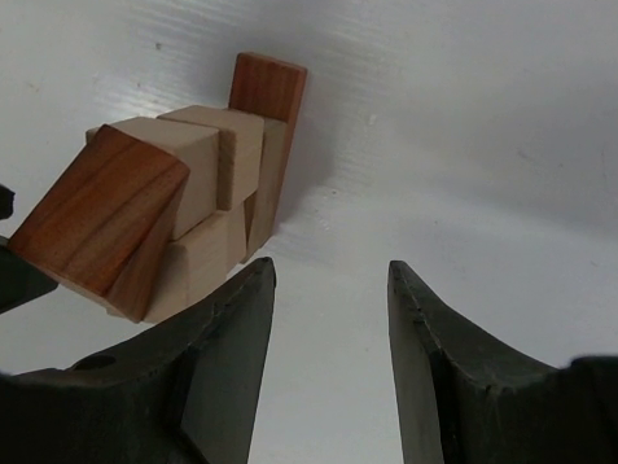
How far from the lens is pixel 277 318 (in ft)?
0.94

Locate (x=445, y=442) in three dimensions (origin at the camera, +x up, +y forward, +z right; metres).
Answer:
(-0.025, 0.061, 0.016)

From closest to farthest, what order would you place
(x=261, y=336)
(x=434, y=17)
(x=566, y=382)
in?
(x=566, y=382) → (x=261, y=336) → (x=434, y=17)

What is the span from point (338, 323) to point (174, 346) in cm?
19.9

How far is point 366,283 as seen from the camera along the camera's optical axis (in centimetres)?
26.5

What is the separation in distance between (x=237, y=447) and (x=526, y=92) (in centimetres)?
18.3

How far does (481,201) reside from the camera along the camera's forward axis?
0.768ft

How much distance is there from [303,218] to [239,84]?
2.87 inches

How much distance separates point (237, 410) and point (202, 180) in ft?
0.27

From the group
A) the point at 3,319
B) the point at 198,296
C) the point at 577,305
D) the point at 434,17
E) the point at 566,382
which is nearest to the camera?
the point at 566,382

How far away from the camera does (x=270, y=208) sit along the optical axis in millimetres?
242

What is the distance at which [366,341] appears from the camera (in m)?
0.28

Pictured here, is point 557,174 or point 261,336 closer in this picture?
point 261,336

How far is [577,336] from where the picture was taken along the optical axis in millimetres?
246

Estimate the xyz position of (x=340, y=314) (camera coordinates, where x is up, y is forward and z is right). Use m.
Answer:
(-0.044, 0.276, 0.017)

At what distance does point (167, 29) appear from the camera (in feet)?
0.80

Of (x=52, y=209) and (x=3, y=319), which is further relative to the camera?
(x=3, y=319)

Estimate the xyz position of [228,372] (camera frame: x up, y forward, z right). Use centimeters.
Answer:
(-2.7, 10.0, -1.5)

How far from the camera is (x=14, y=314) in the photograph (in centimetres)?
33.5

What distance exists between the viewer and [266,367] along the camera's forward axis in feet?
0.99

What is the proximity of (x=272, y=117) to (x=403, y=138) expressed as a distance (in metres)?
0.06

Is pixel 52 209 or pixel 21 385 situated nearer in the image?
pixel 21 385

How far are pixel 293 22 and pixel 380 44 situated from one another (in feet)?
0.13
